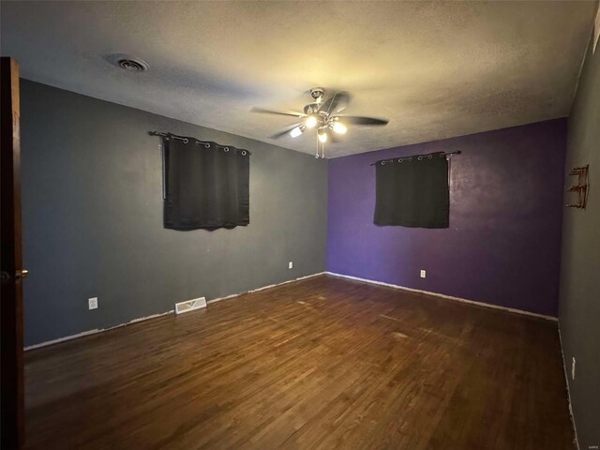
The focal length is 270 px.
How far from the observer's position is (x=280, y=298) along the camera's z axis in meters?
3.95

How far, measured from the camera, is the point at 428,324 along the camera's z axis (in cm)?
308

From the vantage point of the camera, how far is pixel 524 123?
10.9 feet

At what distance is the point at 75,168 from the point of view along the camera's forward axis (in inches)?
103

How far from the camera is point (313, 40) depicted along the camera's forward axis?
68.7 inches

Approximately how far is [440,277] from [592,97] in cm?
295

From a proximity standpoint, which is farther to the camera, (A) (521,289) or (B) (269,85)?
(A) (521,289)

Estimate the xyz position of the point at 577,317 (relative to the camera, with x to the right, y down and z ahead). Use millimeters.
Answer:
(1747, 580, 1697)

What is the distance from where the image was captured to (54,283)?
2525 millimetres

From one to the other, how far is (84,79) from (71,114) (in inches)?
18.6

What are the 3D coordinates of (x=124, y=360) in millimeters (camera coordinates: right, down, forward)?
(-1490, 1148, 2289)

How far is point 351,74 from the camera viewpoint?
2.16 metres

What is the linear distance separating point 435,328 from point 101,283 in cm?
360

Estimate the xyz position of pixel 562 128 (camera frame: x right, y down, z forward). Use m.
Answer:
(3.04, -1.11, 3.12)

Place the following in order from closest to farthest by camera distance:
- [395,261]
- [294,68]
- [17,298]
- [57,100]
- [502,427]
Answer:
1. [17,298]
2. [502,427]
3. [294,68]
4. [57,100]
5. [395,261]

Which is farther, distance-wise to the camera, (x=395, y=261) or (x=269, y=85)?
(x=395, y=261)

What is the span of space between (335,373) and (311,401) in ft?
1.23

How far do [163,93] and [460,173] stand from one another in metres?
3.89

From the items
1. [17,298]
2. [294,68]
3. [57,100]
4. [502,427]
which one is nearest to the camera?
[17,298]

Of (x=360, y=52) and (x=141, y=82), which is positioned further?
(x=141, y=82)

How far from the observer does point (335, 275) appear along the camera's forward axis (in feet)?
17.8

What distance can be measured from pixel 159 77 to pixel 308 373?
8.94 feet

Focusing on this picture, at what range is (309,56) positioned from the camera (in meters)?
1.92
